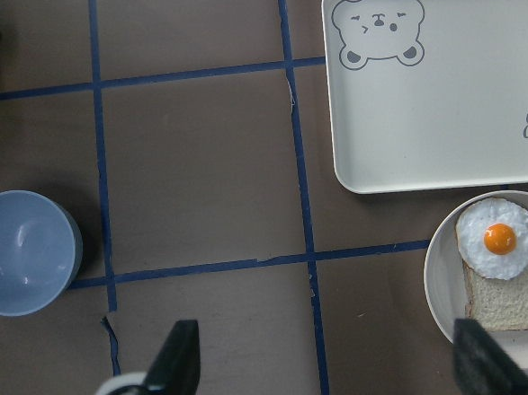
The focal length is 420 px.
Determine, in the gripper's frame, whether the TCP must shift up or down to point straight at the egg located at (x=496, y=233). down
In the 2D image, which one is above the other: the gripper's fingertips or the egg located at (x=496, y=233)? The egg located at (x=496, y=233).
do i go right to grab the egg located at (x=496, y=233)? Yes.
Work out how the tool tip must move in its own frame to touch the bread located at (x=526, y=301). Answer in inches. 10.0 right; 4.4 down; 11.7 forward
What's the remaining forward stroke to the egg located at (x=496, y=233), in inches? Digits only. 11.7
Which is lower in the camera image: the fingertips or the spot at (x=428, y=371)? The spot at (x=428, y=371).
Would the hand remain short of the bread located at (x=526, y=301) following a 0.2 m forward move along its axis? Yes.
